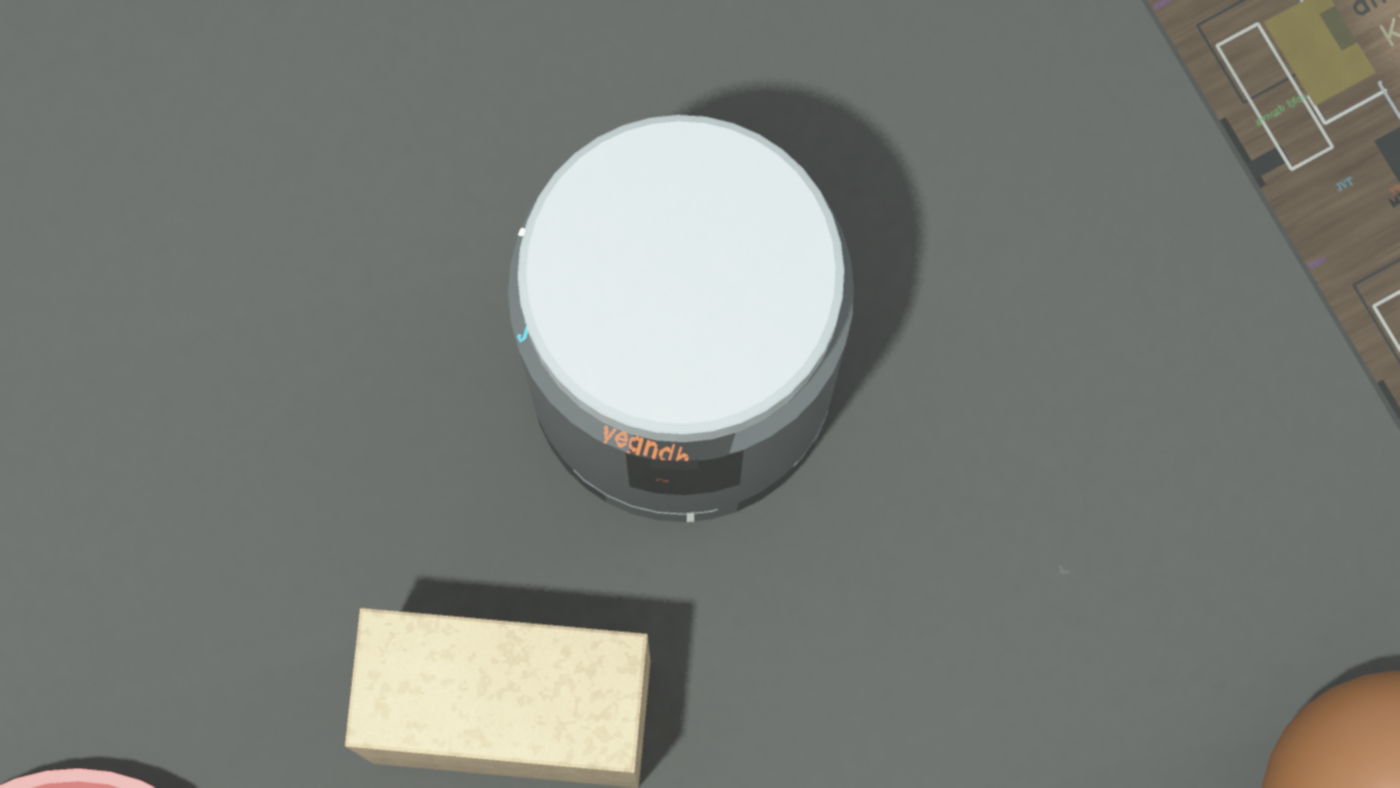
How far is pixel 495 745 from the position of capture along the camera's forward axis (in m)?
0.734

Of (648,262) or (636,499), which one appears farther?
(636,499)

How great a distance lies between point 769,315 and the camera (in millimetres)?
693

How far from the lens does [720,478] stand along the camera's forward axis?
742 mm

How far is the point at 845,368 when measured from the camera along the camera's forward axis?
821 mm

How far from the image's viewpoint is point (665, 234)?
69.6 cm

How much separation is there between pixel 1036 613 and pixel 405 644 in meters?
0.171

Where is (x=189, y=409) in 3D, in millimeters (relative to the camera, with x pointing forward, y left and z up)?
(818, 132, -4)

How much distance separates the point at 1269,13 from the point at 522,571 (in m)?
0.909

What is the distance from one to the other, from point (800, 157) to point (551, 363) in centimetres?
16.1

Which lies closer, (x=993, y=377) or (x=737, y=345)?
(x=737, y=345)

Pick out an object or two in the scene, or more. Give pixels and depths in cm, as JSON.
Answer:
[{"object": "jar", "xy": [681, 316], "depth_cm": 69.3}]

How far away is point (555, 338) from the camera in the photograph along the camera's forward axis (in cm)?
69.2

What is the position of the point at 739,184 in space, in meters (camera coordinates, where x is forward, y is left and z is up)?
(0.698, -0.009, 0.046)

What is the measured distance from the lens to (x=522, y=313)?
0.710 metres

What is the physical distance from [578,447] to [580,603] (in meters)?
0.080

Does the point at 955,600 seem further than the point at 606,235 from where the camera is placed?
Yes

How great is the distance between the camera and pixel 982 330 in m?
0.823
